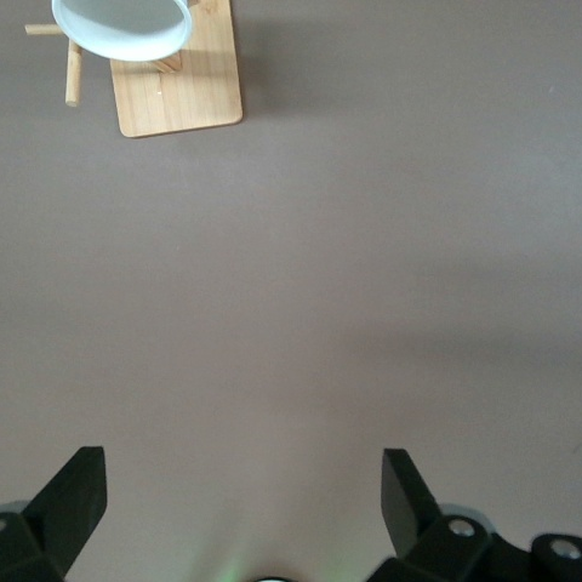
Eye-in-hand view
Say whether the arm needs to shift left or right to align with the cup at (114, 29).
left
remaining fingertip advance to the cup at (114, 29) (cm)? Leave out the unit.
22.8
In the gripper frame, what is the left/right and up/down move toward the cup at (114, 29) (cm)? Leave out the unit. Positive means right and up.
[-11.6, 25.4]
